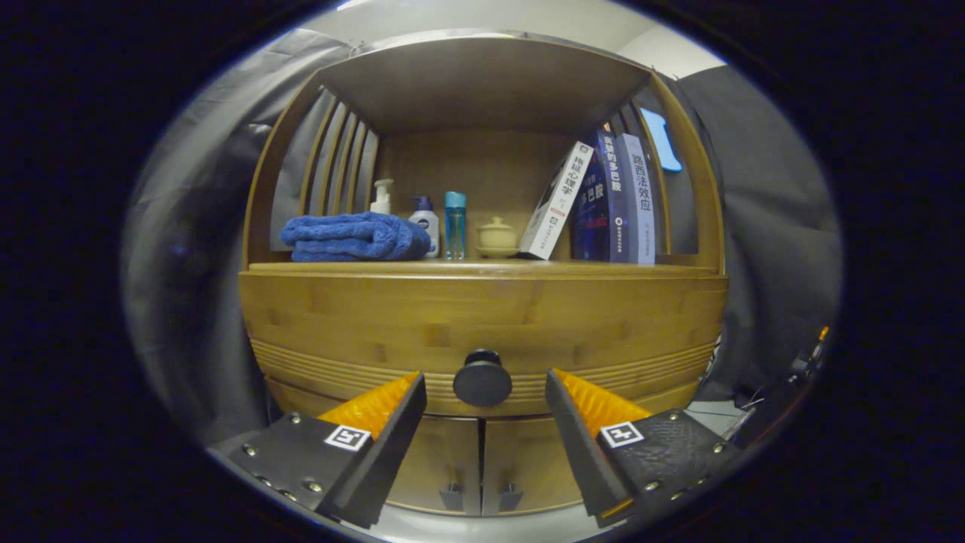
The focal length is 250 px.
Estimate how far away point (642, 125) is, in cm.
27.0
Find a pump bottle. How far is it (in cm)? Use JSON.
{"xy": [383, 197], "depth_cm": 45.3}
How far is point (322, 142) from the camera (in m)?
0.27
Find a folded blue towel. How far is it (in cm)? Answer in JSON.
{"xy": [350, 237], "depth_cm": 23.7}
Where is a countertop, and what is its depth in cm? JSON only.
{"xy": [482, 268], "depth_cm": 18.0}
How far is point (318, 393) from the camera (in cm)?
18.3
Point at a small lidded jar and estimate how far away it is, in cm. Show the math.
Position in the image: (497, 236)
Edges: (477, 237), (517, 237)
Apparent span = 517 - 477 = 40 px
Physical span: about 7.2 cm
Distance from the camera = focal length * physical span / apparent span = 250 * 7.2 / 40 = 45.0 cm
